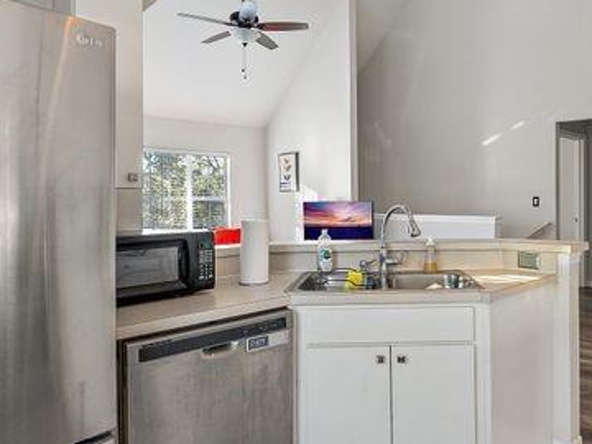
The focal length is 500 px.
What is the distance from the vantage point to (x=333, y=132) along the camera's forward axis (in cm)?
649

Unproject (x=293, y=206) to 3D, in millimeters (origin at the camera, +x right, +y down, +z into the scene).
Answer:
(5, -244, 7599)

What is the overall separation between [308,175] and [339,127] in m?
0.95

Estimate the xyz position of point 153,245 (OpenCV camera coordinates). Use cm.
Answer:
(-48, 8, 186)

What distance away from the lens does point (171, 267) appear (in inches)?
75.0

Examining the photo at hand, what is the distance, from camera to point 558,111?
4.98 metres

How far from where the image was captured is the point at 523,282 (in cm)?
192

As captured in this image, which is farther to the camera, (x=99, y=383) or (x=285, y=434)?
(x=285, y=434)

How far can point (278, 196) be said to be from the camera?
807 cm

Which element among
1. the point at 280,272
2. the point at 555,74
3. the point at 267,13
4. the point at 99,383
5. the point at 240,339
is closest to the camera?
the point at 99,383

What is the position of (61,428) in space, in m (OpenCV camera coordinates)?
(-0.54, 0.49, 1.32)

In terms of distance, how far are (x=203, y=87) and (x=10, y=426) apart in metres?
6.25

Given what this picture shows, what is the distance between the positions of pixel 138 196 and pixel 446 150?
198 inches

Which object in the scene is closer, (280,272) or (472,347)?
(472,347)

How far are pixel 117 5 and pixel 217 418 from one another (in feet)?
4.80

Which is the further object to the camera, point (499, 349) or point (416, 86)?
point (416, 86)

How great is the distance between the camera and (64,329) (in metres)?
1.30

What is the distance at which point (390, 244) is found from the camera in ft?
7.93

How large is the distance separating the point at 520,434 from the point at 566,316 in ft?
1.80

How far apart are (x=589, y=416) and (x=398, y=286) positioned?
4.28 ft

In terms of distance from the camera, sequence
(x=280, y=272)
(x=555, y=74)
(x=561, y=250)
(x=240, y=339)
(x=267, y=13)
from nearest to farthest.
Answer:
(x=240, y=339)
(x=561, y=250)
(x=280, y=272)
(x=555, y=74)
(x=267, y=13)

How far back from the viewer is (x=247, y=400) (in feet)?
5.69

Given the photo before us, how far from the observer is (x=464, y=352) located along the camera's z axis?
5.84 feet
